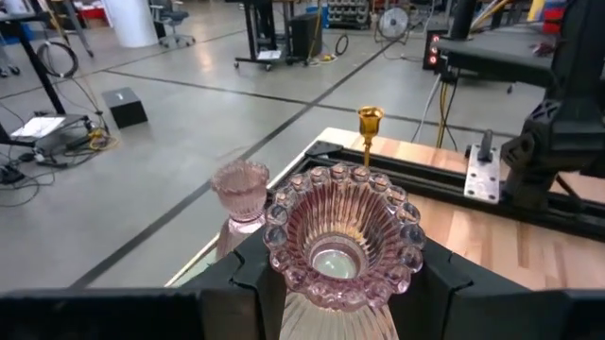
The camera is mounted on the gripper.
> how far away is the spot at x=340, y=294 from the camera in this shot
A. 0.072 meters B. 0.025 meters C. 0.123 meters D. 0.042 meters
A
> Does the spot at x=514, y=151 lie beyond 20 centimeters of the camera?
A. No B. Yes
B
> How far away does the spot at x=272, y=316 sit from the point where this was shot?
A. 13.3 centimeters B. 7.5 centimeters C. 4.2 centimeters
B
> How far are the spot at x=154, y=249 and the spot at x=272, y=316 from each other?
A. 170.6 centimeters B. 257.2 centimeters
A
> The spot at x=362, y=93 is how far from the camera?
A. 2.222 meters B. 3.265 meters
B
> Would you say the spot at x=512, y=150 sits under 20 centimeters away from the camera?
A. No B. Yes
A
